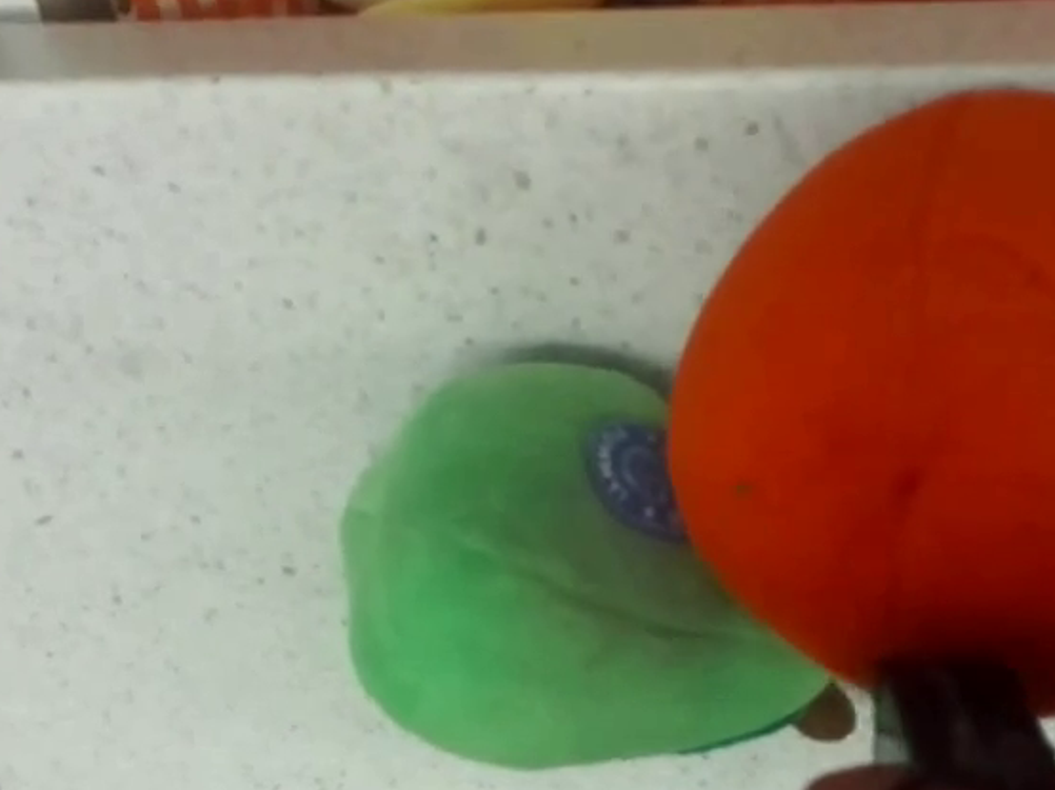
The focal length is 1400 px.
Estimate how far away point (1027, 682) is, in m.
0.163
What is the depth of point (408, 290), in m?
0.236
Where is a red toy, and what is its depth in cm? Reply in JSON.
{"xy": [1015, 391], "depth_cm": 14.8}
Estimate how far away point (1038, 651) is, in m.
0.159
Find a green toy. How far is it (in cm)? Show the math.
Location: (541, 598)
Opposite edges: (426, 396), (639, 757)
Span in the image = √((639 − 426)² + (757 − 396)²) = 419 px
True span ≈ 6.5 cm
Distance from the camera = focal length × true span / span in the image = 1400 × 6.5 / 419 = 21.7 cm
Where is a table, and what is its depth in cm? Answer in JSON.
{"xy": [119, 278], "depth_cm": 24.8}
